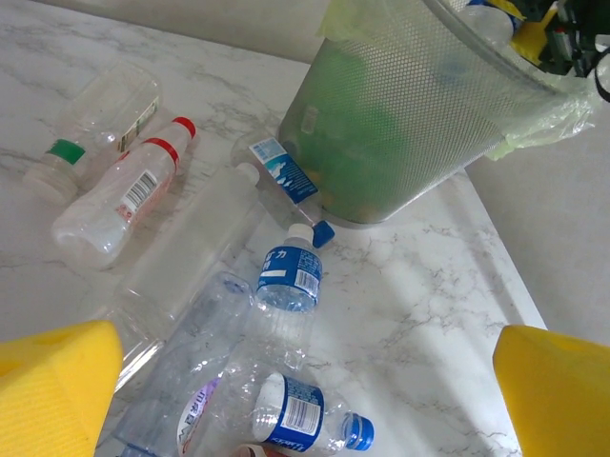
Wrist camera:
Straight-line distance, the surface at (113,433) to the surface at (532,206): 30 inches.
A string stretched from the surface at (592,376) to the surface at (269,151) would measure 16 inches.
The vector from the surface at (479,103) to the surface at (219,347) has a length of 12 inches.
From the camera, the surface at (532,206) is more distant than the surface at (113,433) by 17 inches.
